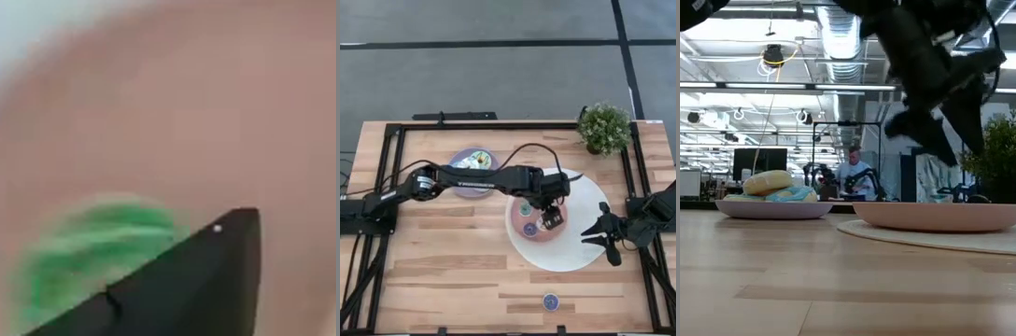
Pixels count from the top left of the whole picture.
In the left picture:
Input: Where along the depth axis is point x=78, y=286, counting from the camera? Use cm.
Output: I'd say 15.6cm.
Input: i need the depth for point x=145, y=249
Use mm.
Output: About 157mm.
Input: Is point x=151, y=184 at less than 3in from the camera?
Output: Nope
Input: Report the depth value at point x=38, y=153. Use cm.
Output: The camera is 16.4cm from point x=38, y=153.
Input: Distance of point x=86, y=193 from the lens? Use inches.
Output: The depth is 6.6in.
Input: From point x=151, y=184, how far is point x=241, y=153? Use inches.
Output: That's roughly 0.9in.
